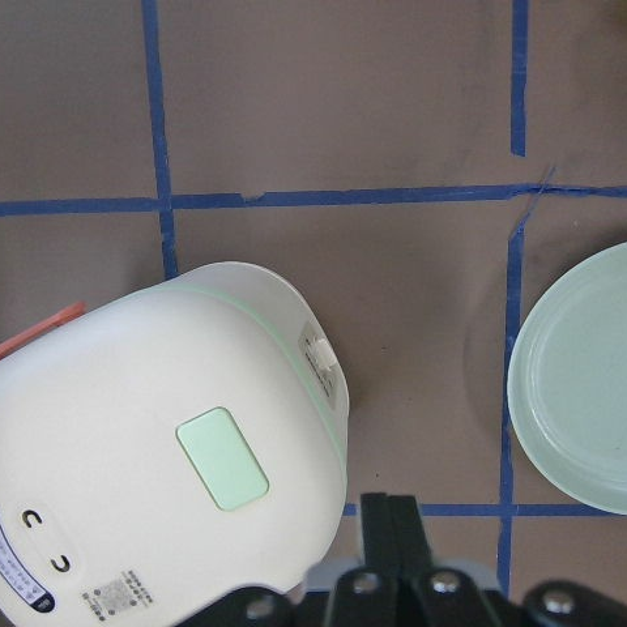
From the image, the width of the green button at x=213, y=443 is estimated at 1.0 inches.
